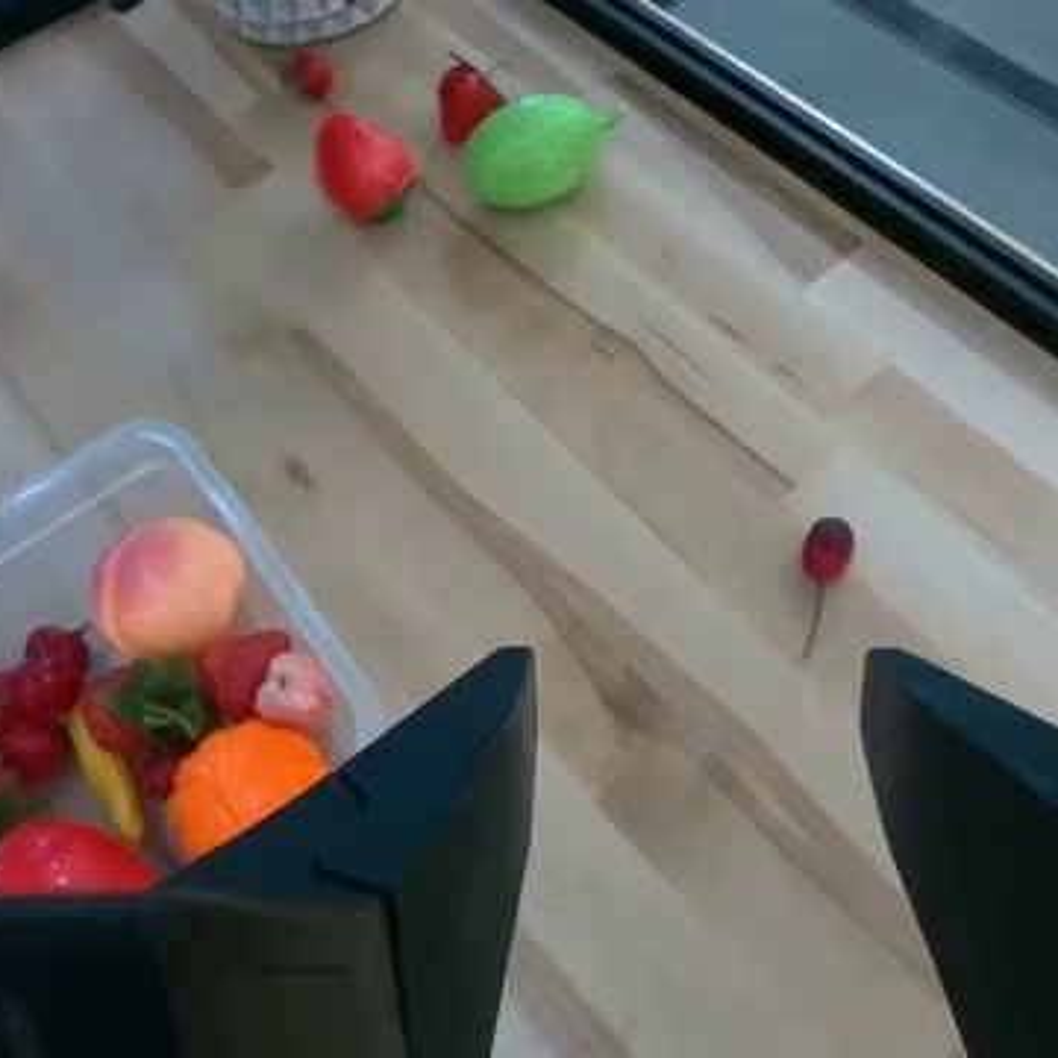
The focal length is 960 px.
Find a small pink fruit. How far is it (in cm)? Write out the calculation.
Location: (171, 571)
Edges: (167, 518), (167, 653)
Span in the image = 653 - 518 = 135 px
True span ≈ 4.9 cm
Depth = focal length * true span / span in the image = 960 * 4.9 / 135 = 34.8 cm
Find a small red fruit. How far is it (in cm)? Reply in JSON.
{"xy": [471, 98], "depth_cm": 47.8}
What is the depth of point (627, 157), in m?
0.484
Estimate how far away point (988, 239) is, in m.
0.433
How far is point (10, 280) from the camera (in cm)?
47.1
